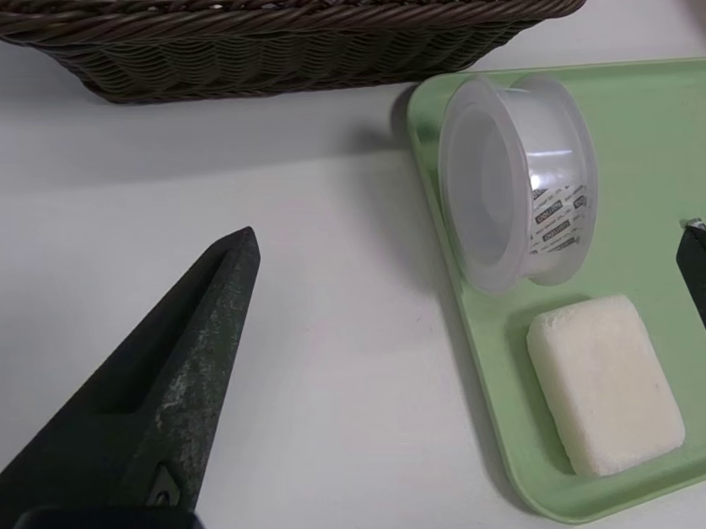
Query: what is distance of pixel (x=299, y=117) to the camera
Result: 0.334 metres
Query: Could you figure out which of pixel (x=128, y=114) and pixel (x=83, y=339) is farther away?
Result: pixel (x=128, y=114)
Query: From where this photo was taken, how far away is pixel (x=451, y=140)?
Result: 0.285 metres
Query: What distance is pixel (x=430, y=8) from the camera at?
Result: 0.246 metres
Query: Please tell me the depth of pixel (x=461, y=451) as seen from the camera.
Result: 0.274 metres
